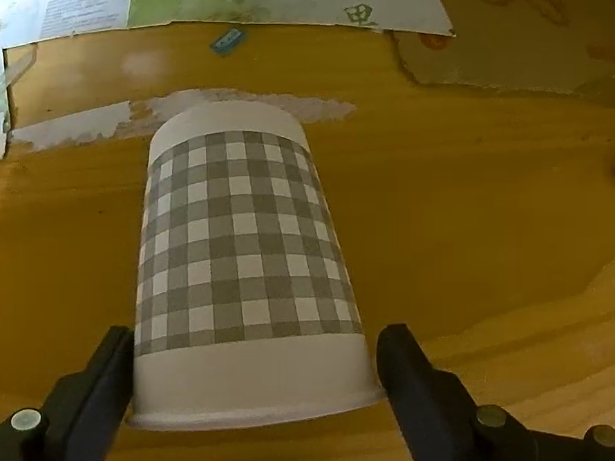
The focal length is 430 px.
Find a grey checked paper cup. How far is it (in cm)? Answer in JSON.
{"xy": [239, 265], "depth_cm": 9.4}
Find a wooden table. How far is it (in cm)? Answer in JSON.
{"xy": [496, 257], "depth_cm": 15.3}
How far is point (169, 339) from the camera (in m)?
0.09
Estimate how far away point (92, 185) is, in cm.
16.6
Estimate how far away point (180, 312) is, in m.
0.09
